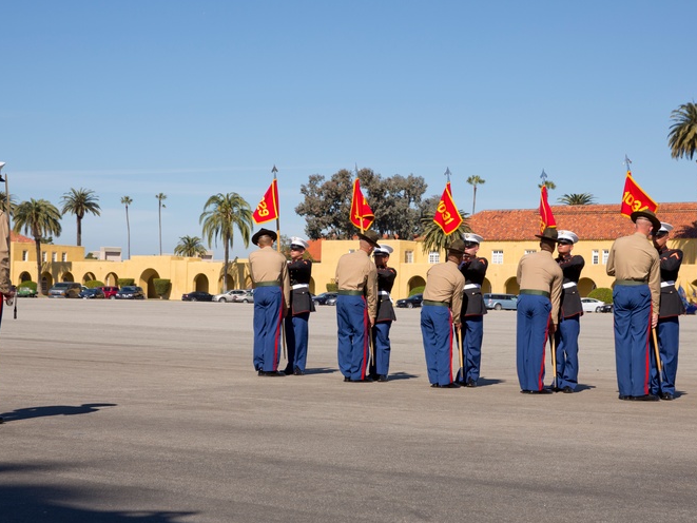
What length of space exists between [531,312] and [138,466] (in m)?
7.23

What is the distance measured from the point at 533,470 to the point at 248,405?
4.38 m

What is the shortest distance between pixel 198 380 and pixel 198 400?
257 centimetres

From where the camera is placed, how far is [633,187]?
17.7m

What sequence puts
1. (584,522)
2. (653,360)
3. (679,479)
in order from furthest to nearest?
(653,360) > (679,479) > (584,522)

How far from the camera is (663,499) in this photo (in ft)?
20.6

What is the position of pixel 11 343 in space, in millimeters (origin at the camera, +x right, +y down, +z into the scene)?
(-6870, 1665, 22393)

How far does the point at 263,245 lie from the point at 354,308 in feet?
5.40

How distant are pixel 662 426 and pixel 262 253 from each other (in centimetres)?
687

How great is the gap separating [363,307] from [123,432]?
6493 mm

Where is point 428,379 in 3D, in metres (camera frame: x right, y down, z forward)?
(1.10, 1.61, 14.87)

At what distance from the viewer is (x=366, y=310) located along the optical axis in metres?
15.0

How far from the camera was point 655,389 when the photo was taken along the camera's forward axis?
1276cm

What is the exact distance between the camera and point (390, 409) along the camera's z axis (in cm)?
1090

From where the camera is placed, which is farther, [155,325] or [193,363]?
[155,325]

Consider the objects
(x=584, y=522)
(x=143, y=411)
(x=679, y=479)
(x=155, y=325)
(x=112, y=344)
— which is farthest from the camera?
(x=155, y=325)

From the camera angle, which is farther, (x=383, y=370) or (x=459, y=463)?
(x=383, y=370)

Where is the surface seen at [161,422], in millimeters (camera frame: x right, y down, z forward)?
(-1612, 1390, 9468)

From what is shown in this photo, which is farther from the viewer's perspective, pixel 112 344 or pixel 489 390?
pixel 112 344

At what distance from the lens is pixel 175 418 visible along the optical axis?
979cm

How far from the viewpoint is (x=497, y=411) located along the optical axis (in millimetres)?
10884

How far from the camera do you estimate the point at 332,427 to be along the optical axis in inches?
366

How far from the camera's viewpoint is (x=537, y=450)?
8095 mm
